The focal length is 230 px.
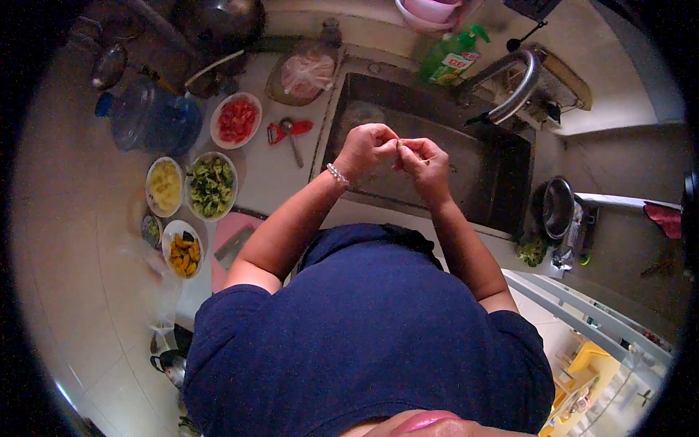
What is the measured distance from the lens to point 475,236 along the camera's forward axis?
33.3 centimetres

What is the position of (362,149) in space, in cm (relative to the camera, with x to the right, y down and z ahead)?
(1.0, -10.5, 31.1)

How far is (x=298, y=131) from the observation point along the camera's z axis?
0.56 m

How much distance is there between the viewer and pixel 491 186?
0.77m

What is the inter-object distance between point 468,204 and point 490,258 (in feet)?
1.89

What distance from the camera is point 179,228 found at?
55.5 centimetres

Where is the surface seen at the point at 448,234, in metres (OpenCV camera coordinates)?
(0.147, 0.019, 0.340)

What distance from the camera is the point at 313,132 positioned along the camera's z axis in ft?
1.86

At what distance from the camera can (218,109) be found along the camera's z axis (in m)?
0.52

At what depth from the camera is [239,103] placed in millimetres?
524

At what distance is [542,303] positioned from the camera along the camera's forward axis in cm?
84.3

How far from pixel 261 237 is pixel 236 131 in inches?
16.45

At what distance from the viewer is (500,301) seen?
281mm

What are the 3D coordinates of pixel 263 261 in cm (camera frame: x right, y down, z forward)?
(-13.3, 5.5, 30.3)
